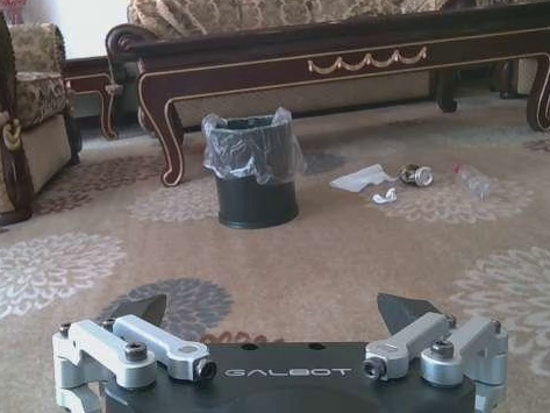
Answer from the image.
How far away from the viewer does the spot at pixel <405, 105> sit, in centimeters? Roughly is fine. 300 centimeters.
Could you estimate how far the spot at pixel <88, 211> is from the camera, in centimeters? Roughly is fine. 149 centimeters.
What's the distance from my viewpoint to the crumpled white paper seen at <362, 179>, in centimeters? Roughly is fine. 150 centimeters.
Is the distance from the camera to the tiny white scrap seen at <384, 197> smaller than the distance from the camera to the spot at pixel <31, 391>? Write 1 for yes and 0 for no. 0
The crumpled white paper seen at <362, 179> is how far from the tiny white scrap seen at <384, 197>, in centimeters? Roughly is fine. 16 centimeters.
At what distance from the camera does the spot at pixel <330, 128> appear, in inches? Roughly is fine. 98 inches.
